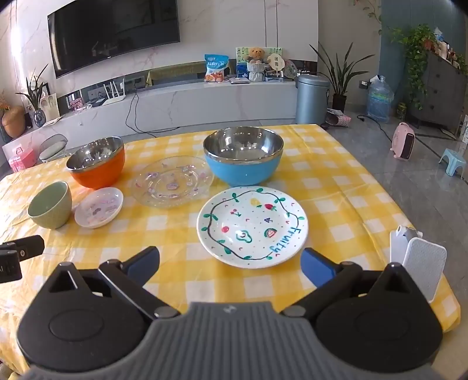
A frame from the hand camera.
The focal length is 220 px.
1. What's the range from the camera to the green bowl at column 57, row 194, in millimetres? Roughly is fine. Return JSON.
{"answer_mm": 318}
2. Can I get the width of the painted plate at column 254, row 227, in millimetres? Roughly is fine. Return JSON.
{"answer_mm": 143}
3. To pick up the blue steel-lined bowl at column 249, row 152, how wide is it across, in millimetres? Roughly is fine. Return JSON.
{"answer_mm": 112}
